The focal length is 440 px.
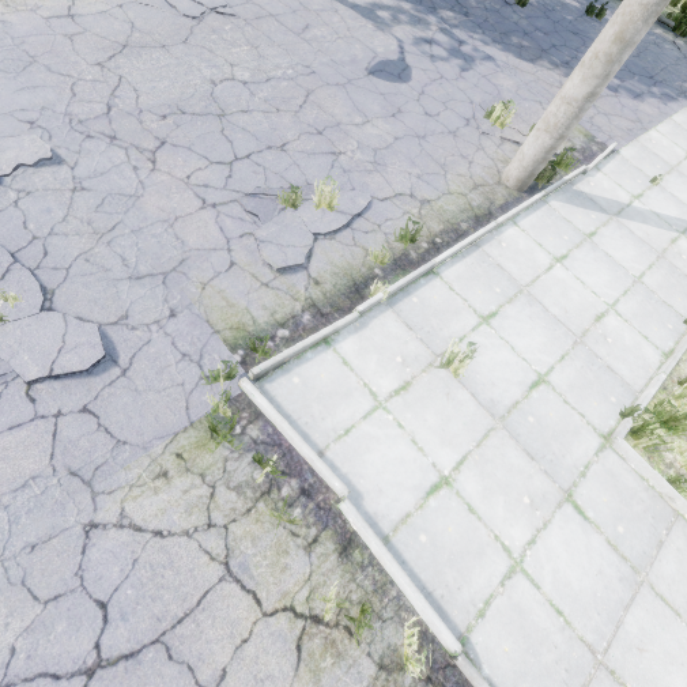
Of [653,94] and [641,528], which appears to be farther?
[653,94]

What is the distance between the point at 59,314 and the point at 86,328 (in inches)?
13.6

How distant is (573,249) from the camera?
277 inches

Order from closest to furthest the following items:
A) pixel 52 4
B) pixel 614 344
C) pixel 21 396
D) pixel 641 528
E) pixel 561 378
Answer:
pixel 21 396
pixel 641 528
pixel 561 378
pixel 614 344
pixel 52 4

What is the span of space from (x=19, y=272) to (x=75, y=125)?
258cm

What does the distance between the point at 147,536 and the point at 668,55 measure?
57.0ft

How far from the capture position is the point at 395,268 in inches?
233

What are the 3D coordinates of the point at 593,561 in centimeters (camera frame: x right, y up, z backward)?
(255, -221, -465)

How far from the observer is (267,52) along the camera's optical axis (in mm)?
7690

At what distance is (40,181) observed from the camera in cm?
515

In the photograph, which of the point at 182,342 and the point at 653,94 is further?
the point at 653,94

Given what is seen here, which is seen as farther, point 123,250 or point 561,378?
point 561,378

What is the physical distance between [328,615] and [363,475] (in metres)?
1.24

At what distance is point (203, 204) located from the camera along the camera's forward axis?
5.62 meters

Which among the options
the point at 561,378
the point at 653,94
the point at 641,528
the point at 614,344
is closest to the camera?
the point at 641,528

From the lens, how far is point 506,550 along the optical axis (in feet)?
14.7

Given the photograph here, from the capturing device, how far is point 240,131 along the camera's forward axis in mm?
6482

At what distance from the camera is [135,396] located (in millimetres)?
4254

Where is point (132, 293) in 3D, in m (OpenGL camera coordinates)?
(-2.36, 0.57, -4.77)

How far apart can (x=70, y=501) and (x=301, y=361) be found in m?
2.48

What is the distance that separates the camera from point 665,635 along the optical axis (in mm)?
4475

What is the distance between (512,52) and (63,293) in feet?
36.2

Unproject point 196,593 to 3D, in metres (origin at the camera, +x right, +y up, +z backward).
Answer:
(-1.21, -2.04, -3.65)
